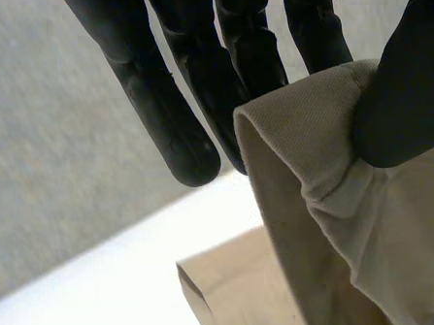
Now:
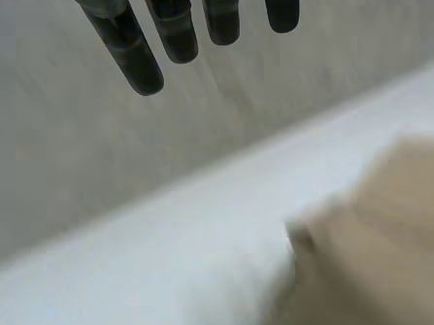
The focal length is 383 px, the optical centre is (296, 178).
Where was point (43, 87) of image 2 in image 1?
[51, 148]
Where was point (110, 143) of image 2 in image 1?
[105, 188]
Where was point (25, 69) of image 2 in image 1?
[37, 134]
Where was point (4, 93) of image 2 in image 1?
[20, 155]
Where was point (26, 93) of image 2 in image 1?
[38, 153]
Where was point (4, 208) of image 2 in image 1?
[18, 247]
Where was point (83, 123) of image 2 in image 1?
[84, 174]
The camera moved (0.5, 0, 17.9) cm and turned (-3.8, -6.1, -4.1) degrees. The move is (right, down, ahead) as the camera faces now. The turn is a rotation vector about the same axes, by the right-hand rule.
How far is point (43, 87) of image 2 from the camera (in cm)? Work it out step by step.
Match in image 1: (51, 148)
Lens distortion: small
Without the rotation = (51, 148) rotated by (3.8, 6.1, 4.1) degrees = (107, 110)
Disparity in x = 107 − 43 = 64 px
Pixels from centre = 107 − 296 = -189 px
Depth = (focal length × move right − pixels from centre × move ahead) / disparity = (383 × 0.5 − (-189) × 17.9) / 64 = (191.5 − (-3383.1)) / 64 = 3574.6 / 64 = 55.9 cm
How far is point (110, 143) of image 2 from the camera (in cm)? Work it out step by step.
Match in image 1: (105, 188)
Lens distortion: small
Without the rotation = (105, 188) rotated by (3.8, 6.1, 4.1) degrees = (154, 151)
Disparity in x = 154 − 110 = 44 px
Pixels from centre = 154 − 296 = -142 px
Depth = (focal length × move right − pixels from centre × move ahead) / disparity = (383 × 0.5 − (-142) × 17.9) / 44 = (191.5 − (-2541.8)) / 44 = 2733.3 / 44 = 62.1 cm
